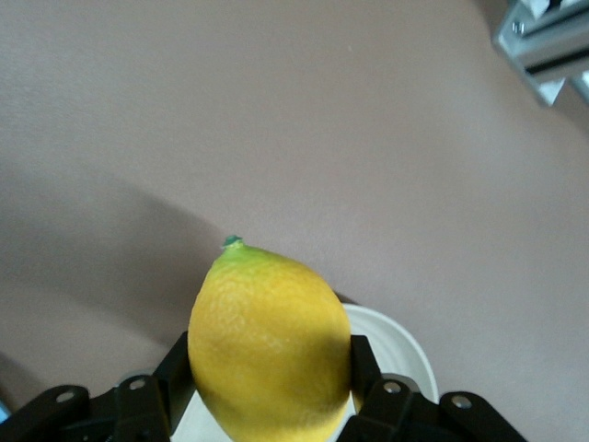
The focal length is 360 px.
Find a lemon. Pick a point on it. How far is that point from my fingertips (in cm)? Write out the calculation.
Where the fingertips would meet: at (274, 359), depth ≈ 16.4 cm
Lemon: at (269, 327), depth ≈ 12.7 cm
Ahead = object depth - fingertip depth = 12.7 - 16.4 = -3.7 cm
Right of the fingertips ≈ 0.0 cm
Down from the fingertips ≈ -2.6 cm
Straight-line distance = √(ahead² + right² + down²) = √((-3.7)² + 0.0² + (-2.6)²) = 4.5 cm
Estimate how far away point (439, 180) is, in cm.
27.8
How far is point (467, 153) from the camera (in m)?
0.29
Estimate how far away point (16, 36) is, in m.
0.17
